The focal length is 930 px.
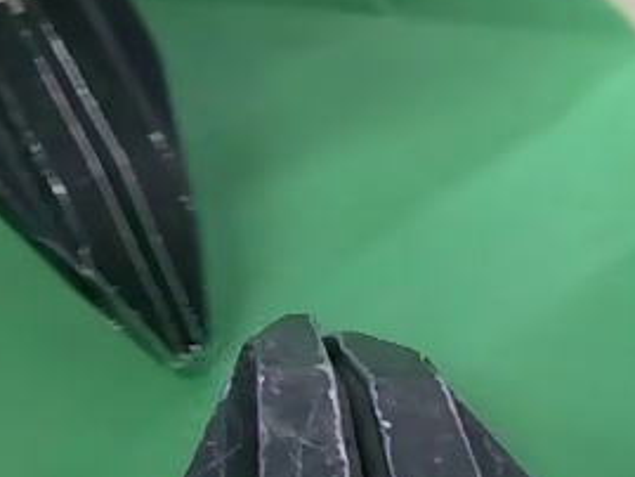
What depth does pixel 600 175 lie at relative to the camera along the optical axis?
0.420ft

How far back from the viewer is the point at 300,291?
12.6 cm

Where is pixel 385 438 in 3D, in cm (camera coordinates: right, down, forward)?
(0.5, 1.5, 7.2)

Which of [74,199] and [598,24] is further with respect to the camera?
[598,24]

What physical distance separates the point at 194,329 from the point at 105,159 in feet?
0.080

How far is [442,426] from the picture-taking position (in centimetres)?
7.4

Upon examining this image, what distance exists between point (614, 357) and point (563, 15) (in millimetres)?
61

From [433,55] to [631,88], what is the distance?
0.029 meters

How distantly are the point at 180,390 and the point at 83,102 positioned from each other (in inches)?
1.59

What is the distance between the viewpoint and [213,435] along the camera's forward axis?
0.080m

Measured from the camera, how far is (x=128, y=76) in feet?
0.391

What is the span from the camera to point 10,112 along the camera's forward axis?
11.4 cm

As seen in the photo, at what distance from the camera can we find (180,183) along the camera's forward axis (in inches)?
4.64

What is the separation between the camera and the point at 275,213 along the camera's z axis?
0.132 m

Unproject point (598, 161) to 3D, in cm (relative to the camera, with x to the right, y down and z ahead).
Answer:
(3.9, -1.1, 12.9)

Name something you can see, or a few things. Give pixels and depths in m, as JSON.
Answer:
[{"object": "paper", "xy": [430, 178], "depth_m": 0.132}]
